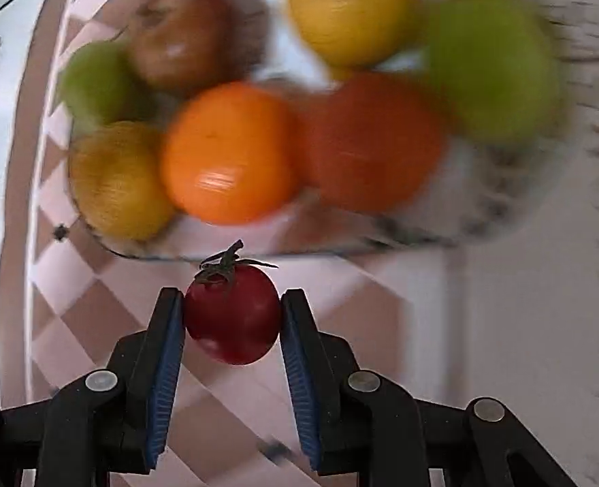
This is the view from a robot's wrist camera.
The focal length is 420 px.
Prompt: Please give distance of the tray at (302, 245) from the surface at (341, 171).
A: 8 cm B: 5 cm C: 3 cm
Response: B: 5 cm

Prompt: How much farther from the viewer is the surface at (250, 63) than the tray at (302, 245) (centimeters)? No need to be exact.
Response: 3 cm

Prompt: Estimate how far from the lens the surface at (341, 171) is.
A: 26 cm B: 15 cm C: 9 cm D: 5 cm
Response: B: 15 cm

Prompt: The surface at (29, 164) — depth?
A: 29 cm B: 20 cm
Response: A: 29 cm

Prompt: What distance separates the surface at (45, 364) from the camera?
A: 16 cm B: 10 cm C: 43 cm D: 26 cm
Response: D: 26 cm

